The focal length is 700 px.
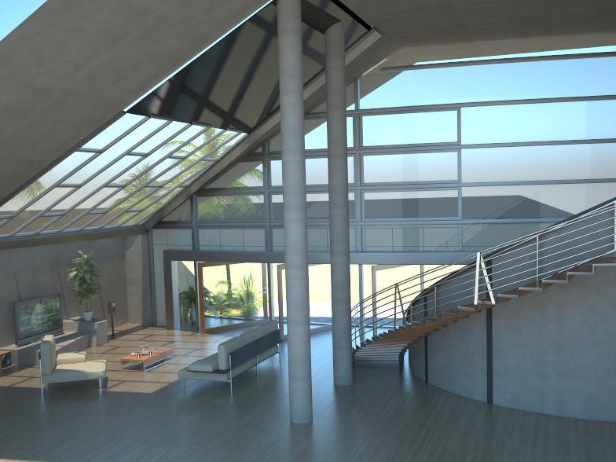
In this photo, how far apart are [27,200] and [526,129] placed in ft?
35.9

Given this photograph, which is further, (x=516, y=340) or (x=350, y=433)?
(x=516, y=340)

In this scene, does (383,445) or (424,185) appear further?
(424,185)

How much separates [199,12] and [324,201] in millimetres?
8044

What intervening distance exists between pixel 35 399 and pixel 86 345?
453 centimetres

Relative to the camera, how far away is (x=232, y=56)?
12.2m

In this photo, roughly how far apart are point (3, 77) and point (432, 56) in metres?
11.3

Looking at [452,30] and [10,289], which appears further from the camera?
[10,289]

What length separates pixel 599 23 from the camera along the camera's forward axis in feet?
48.2

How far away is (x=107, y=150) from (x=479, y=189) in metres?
8.47

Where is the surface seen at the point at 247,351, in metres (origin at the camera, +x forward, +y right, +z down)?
(14.03, -1.21, 2.44)

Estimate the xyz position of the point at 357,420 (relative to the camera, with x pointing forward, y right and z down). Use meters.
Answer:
(11.36, 0.81, 3.12)

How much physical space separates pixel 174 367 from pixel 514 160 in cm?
907

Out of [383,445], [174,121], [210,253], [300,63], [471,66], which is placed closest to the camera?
[383,445]

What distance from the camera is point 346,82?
1705cm

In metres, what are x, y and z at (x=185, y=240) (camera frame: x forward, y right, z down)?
(19.73, -3.47, 0.26)

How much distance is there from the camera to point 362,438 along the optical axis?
10502 millimetres

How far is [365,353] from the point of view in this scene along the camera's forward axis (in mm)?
14811

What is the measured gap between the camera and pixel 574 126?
1591 cm

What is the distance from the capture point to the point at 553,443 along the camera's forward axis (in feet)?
33.0

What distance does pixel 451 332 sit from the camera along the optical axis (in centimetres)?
1270

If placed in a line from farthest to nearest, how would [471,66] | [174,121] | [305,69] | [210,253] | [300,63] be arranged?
1. [210,253]
2. [471,66]
3. [305,69]
4. [174,121]
5. [300,63]

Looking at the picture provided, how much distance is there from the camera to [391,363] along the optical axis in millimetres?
15133
